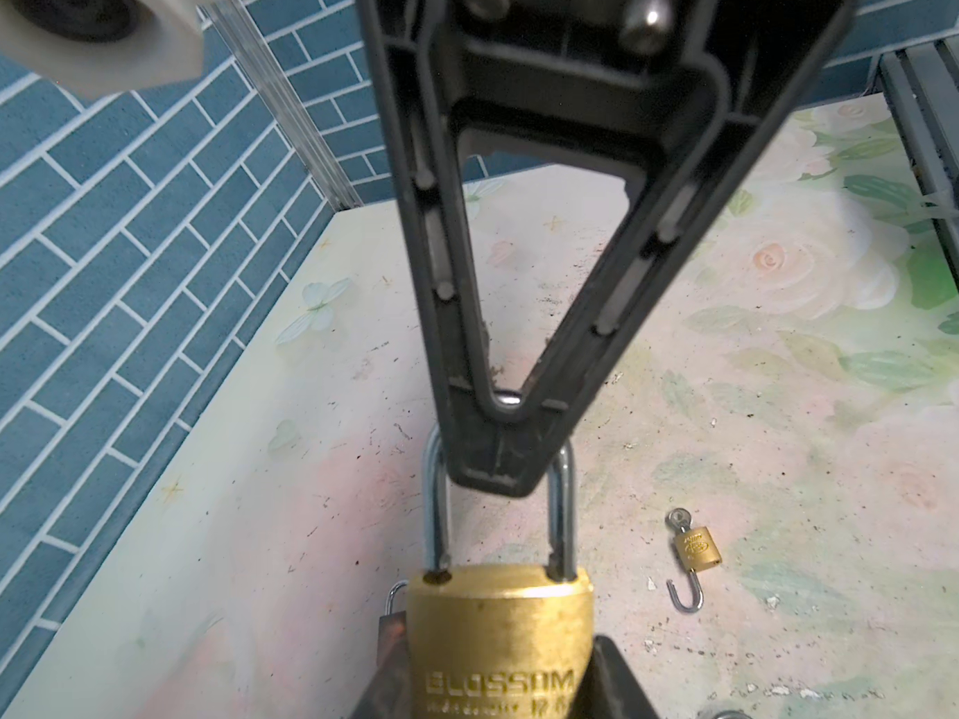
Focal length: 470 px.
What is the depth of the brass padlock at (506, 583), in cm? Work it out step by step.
Actual size ≈ 3.3 cm
Endpoints: (419, 574), (592, 592)
Size in the image = sqrt((592 - 419)^2 + (592 - 574)^2) = 174 px
Depth = focal length * actual size / size in the image = 470 * 3.3 / 174 = 8.9 cm
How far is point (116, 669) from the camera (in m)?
0.39
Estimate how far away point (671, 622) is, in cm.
26.4
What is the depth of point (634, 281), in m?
0.07
